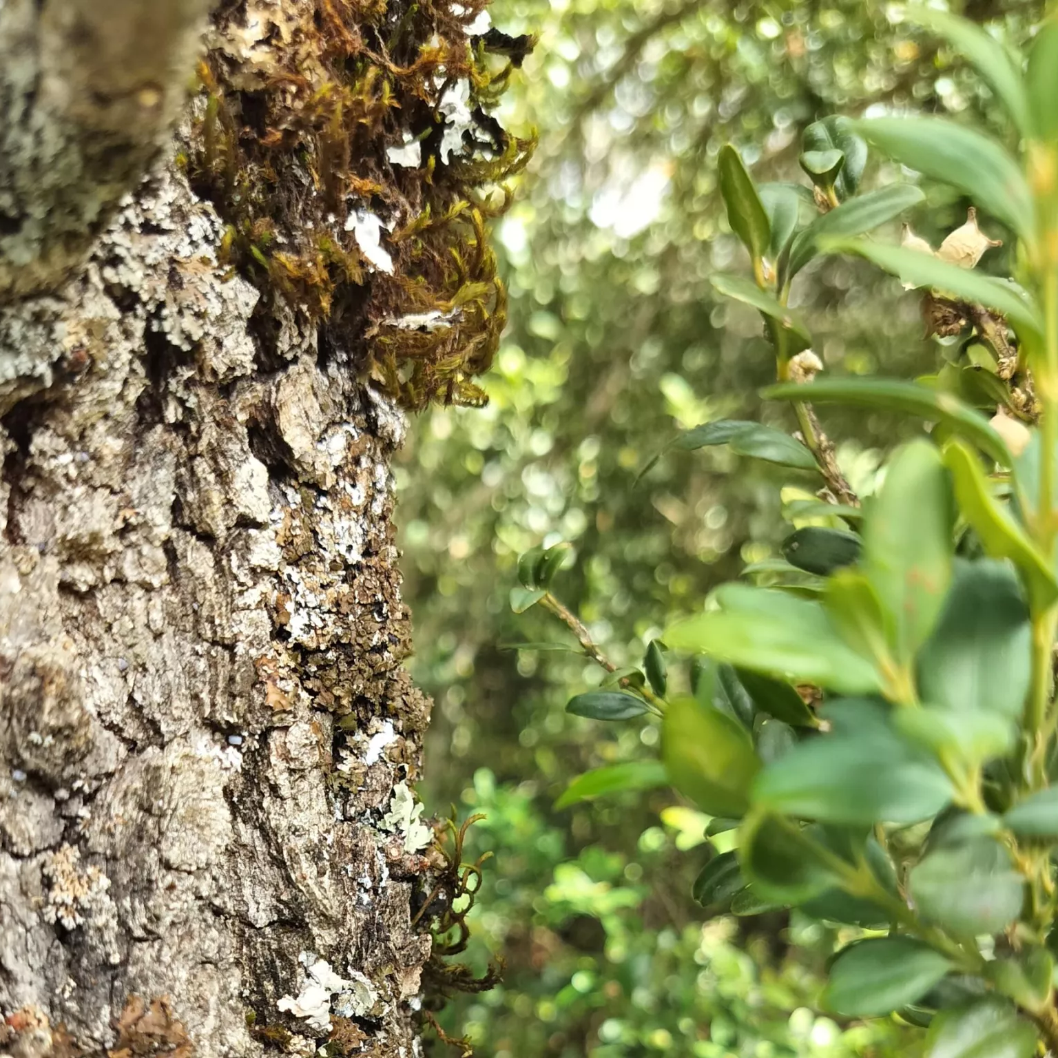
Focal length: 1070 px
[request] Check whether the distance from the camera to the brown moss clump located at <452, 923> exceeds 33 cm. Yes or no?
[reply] No.
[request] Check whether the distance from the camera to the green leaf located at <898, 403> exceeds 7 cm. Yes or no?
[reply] Yes.
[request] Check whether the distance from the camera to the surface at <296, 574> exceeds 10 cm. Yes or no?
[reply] Yes.
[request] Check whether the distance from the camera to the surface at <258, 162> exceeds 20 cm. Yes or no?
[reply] No.
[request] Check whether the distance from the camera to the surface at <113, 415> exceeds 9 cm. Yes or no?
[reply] Yes.
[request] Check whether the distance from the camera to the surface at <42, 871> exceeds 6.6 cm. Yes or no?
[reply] Yes.
